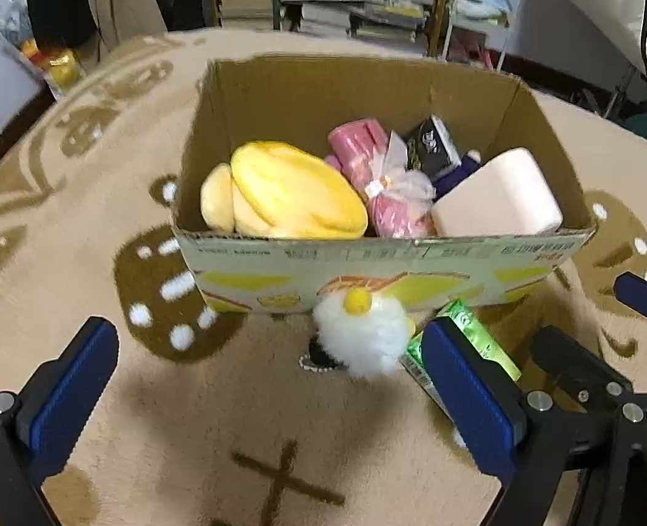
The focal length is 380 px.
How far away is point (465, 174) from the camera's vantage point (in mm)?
284

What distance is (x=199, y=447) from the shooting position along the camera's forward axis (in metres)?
0.216

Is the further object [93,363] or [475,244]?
[475,244]

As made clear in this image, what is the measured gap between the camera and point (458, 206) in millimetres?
225

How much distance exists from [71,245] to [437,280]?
28.2 centimetres

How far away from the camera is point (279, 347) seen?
0.256 meters

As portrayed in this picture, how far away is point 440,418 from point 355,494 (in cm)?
7.6

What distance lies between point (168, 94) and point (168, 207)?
0.175m

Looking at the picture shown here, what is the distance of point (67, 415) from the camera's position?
6.9 cm

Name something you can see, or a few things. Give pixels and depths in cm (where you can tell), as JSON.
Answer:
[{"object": "cardboard box", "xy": [375, 268], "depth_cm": 20.1}, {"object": "pale peach block", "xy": [499, 200], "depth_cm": 20.1}, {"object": "yellow plush", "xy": [293, 192], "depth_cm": 18.0}, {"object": "white fluffy toy", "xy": [361, 336], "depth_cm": 21.2}, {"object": "green tissue pack", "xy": [479, 342]}]

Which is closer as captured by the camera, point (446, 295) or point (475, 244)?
point (475, 244)

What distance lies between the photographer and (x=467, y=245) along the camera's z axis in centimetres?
18.3

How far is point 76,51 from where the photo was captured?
2.621ft

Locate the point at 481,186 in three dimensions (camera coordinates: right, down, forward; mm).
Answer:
(94, -42, 208)

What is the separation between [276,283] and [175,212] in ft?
0.236

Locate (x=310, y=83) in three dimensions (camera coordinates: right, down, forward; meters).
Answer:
(-0.007, -0.129, 0.253)

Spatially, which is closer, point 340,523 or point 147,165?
point 340,523

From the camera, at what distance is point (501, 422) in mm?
72
